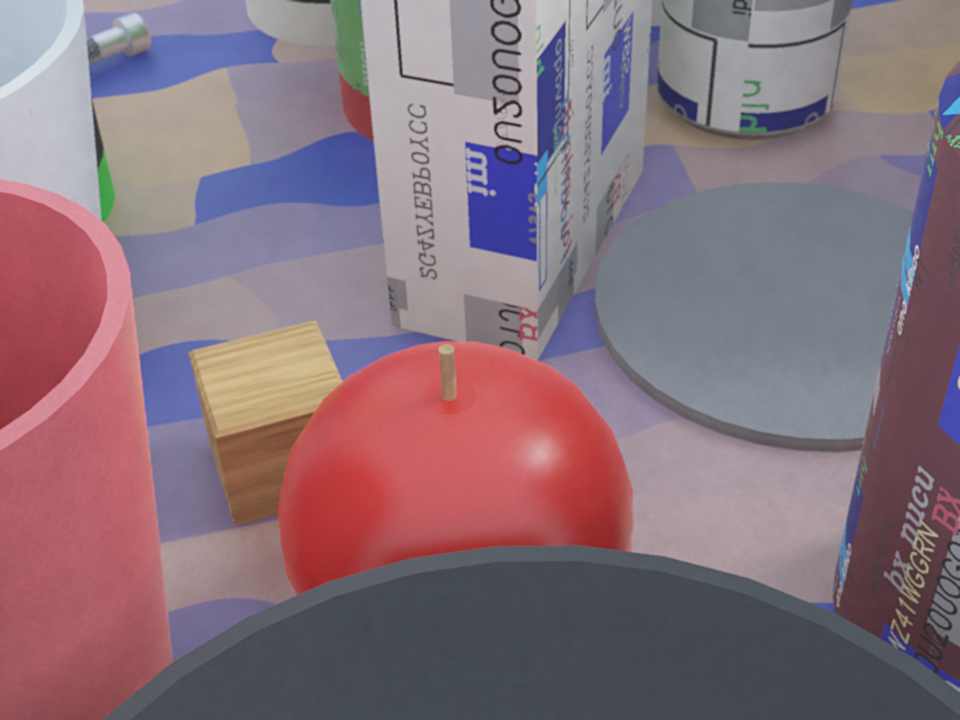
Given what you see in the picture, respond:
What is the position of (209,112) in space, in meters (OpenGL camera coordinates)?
(-0.082, 0.075, -0.411)

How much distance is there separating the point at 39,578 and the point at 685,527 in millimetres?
142

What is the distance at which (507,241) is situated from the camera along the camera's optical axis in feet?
0.981

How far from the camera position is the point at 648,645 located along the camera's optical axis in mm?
205

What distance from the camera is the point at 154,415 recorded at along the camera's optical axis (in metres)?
0.310

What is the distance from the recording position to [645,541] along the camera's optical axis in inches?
10.89

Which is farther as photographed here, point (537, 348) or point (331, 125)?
point (331, 125)

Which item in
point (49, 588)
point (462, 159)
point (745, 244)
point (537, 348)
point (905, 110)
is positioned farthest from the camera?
point (905, 110)

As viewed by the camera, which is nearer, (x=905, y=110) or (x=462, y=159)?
(x=462, y=159)

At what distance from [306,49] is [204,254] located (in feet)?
0.367

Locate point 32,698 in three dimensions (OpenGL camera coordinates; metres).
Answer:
(-0.064, -0.049, -0.194)

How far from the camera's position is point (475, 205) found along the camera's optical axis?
29.6 centimetres

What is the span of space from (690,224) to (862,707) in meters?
0.182

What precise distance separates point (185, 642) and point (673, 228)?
16.6 cm

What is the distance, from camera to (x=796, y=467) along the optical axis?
0.955ft

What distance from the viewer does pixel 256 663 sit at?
194mm

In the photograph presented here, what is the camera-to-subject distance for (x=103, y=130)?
40.5cm
